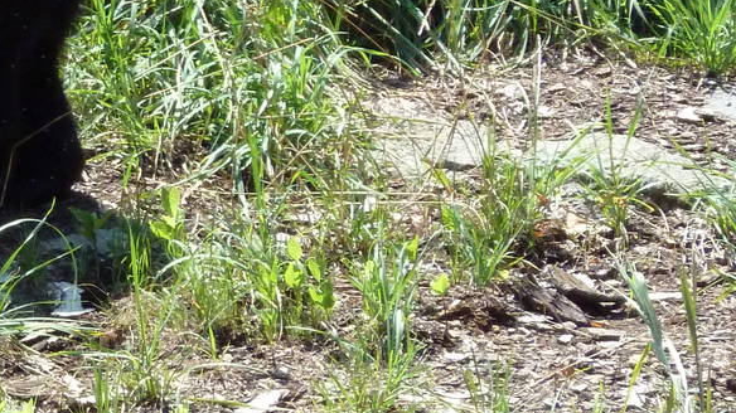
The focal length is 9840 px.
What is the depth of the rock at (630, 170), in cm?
1692.6
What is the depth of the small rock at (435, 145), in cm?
1706.5
